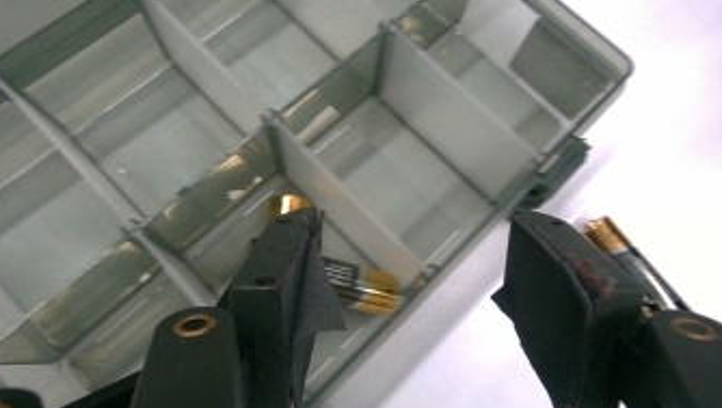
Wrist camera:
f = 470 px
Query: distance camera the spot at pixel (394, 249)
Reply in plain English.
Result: Maybe 0.132 m.
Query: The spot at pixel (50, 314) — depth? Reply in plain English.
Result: 0.122 m from the camera.
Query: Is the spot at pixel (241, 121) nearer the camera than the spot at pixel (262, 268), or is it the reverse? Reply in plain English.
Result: The closer one is the spot at pixel (262, 268).
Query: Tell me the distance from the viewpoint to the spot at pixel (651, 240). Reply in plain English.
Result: Maybe 0.177 m.
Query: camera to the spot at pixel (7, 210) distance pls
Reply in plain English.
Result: Estimated at 0.162 m.
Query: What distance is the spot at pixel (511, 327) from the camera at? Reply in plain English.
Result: Maybe 0.163 m.
